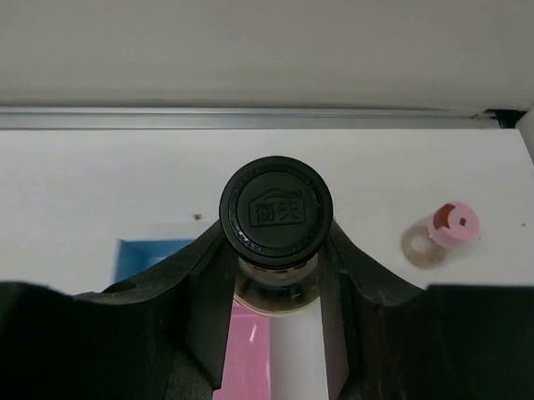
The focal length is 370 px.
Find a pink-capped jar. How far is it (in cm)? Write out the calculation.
Location: (451, 235)
Opposite edges: (429, 216), (450, 249)
Size in the image = √((450 − 429)² + (249 − 216)²) = 39 px
Real size ≈ 4.4 cm
Distance from the camera = focal length × real size ÷ size in the image = 370 × 4.4 ÷ 39 = 41.7 cm
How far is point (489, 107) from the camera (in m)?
0.627
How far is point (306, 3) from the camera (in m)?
0.427
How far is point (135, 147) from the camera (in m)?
0.540
